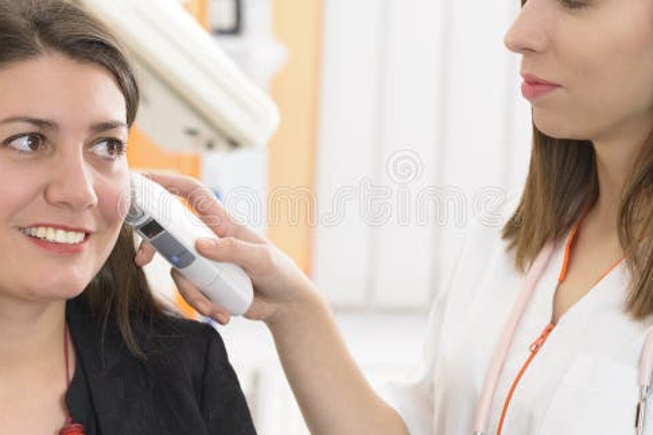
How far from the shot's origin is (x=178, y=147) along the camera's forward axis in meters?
1.93

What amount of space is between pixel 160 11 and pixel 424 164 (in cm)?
98

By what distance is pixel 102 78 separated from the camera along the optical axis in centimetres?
130

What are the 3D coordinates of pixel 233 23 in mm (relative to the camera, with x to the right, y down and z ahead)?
(-176, -367, 2495)

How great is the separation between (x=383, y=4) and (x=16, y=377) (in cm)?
142

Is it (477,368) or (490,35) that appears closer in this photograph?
(477,368)

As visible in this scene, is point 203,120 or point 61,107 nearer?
point 61,107

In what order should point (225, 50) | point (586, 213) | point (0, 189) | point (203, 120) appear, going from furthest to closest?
point (225, 50), point (203, 120), point (586, 213), point (0, 189)

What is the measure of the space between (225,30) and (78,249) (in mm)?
1283

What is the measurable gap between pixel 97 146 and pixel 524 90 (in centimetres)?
43

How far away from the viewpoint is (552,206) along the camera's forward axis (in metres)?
1.46

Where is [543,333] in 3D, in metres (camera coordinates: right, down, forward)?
(0.23, 0.12, 1.38)

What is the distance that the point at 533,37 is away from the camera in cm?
130

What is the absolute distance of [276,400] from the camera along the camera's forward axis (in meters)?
2.39

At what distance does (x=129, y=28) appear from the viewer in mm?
1740

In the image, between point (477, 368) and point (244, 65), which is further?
point (244, 65)

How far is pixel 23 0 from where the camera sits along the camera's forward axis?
1.31m

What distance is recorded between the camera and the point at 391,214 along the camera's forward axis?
2613 millimetres

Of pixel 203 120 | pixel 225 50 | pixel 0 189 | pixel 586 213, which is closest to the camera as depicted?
pixel 0 189

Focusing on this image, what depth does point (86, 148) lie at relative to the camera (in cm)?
130

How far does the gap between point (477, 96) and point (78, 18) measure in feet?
4.60

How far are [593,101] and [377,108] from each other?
132 cm

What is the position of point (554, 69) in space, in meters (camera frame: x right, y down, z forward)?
(0.22, -0.15, 1.29)
